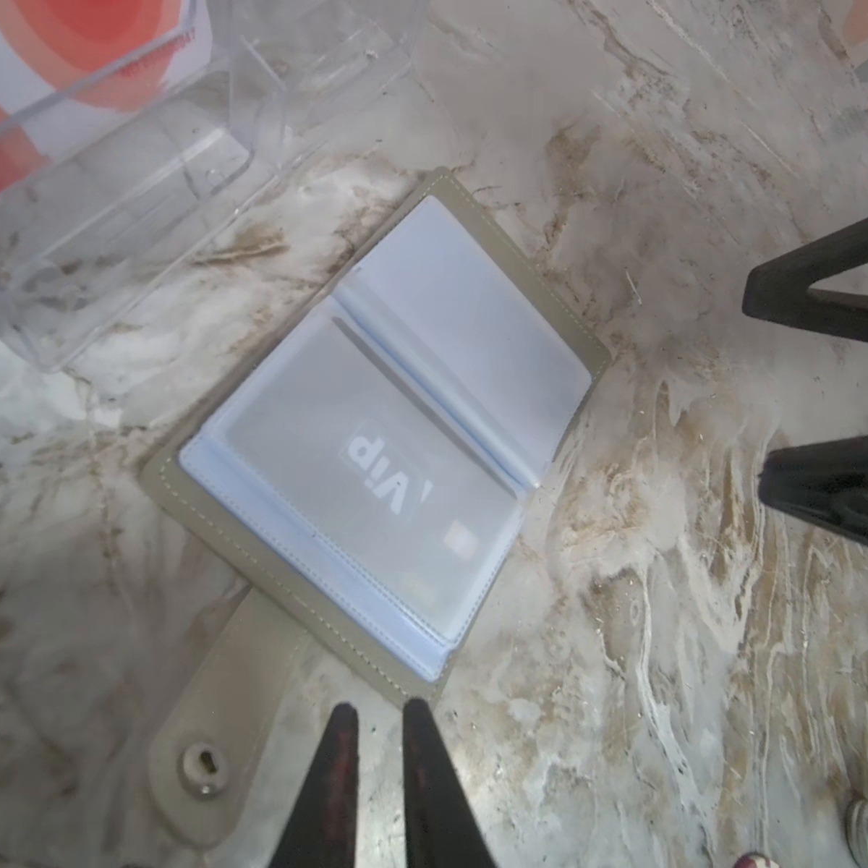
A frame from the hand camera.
Tell me how wide the strap is.
Answer:
2.5 centimetres.
please estimate depth for the strap
Answer:
12.3 centimetres.
What's the 3D distance the sleeved VIP card near (369,481) to the strap near (220,713)?
Answer:
7.2 centimetres.
